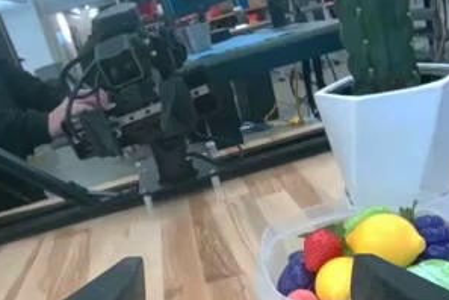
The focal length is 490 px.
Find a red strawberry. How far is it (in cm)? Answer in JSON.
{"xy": [324, 244], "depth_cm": 39.2}
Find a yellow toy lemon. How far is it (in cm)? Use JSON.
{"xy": [387, 238], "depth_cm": 35.6}
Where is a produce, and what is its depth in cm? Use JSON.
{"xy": [445, 268], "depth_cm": 33.4}
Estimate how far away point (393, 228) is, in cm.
35.9
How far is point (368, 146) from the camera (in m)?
0.467
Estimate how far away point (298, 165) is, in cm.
74.2
